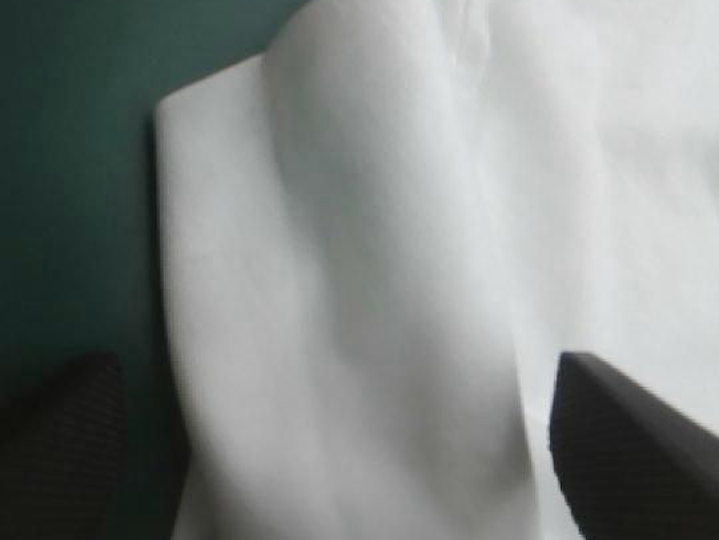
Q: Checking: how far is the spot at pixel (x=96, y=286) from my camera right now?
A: Maybe 4.9 inches.
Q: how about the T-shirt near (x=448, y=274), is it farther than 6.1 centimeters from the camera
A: Yes.
